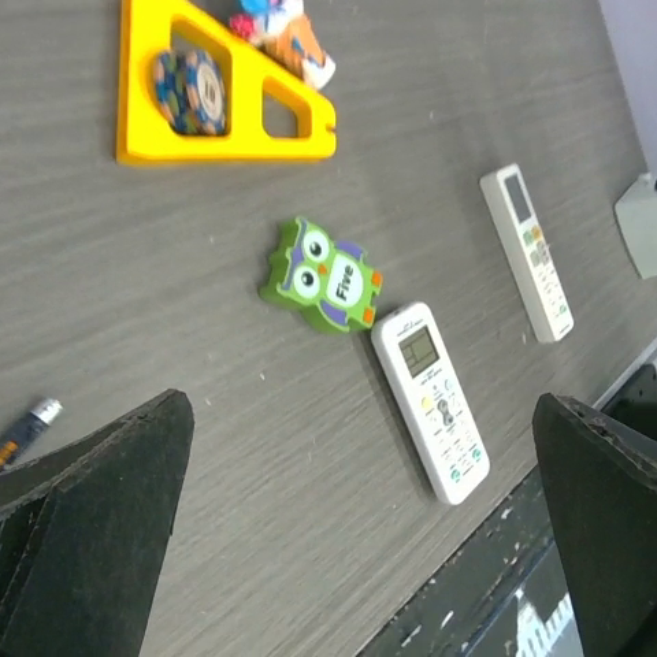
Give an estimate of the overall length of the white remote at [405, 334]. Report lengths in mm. 132 millimetres.
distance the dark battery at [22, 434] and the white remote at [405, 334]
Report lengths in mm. 214 millimetres.
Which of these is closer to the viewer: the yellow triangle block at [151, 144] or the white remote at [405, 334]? The yellow triangle block.
